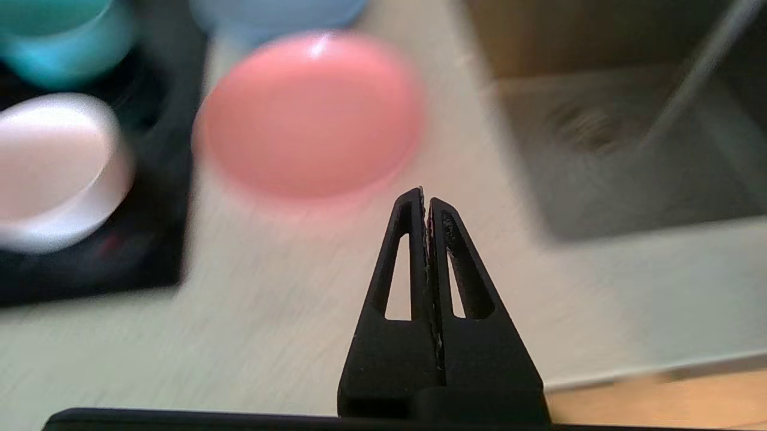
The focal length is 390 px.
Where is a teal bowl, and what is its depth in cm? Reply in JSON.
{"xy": [68, 38], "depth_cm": 37.0}
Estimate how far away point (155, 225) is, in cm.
32.7
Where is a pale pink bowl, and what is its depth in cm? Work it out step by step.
Location: (310, 124)
Edges: (196, 122), (423, 112)
Apparent span = √((423 − 196)² + (122 − 112)²) = 227 px
Actual span ≈ 20.7 cm
Depth = focal length × actual span / apparent span = 390 × 20.7 / 227 = 35.6 cm
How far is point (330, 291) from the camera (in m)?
0.302
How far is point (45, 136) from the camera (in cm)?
34.5
